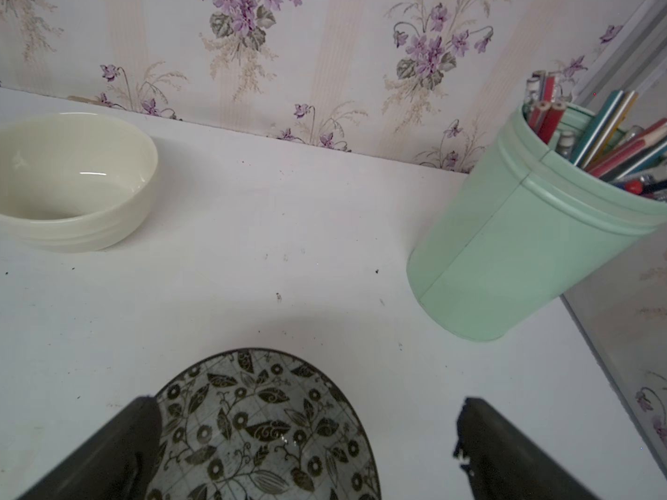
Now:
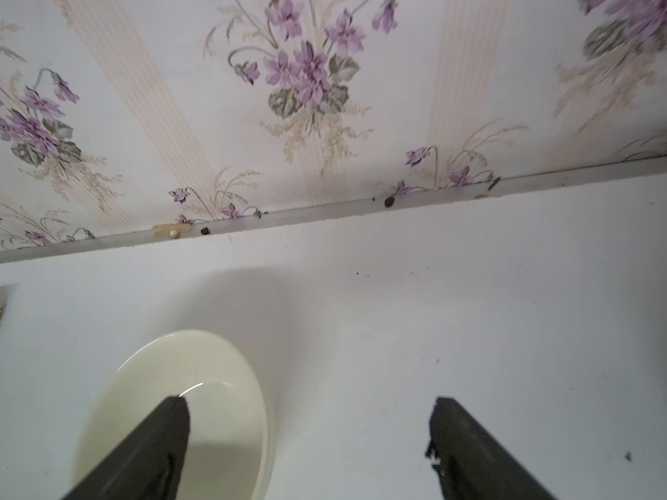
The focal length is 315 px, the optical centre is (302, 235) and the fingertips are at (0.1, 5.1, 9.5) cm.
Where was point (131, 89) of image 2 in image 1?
out of view
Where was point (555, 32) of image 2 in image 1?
[382, 52]
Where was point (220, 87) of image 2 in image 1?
out of view
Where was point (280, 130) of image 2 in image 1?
[212, 46]
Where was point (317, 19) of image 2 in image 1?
out of view
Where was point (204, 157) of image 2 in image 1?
[145, 44]
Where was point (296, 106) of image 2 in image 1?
[229, 32]
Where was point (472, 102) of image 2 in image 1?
[338, 81]
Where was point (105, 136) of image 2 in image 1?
out of view
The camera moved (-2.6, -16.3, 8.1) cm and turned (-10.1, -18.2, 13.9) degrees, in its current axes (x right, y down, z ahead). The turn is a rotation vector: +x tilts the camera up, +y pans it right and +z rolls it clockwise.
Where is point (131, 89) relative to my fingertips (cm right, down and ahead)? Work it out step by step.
Match in image 1: out of view, so can't triangulate
Depth by eye ≈ 23.0 cm
Right of the camera ≈ -12.5 cm
Down from the camera ≈ -10.0 cm
Offset = (right, down, depth) - fingertips = (-12.5, -10.0, 23.0) - (0.1, 5.1, 9.5) = (-12.6, -15.1, 13.5) cm
Between the fingers? no
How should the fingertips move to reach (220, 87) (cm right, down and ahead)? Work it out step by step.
Match in image 1: out of view, so can't triangulate
Depth by eye ≈ 23.0 cm
Right of the camera ≈ -6.0 cm
Down from the camera ≈ -10.1 cm
Offset = (right, down, depth) - fingertips = (-6.0, -10.1, 23.0) - (0.1, 5.1, 9.5) = (-6.1, -15.2, 13.5) cm
Between the fingers? no
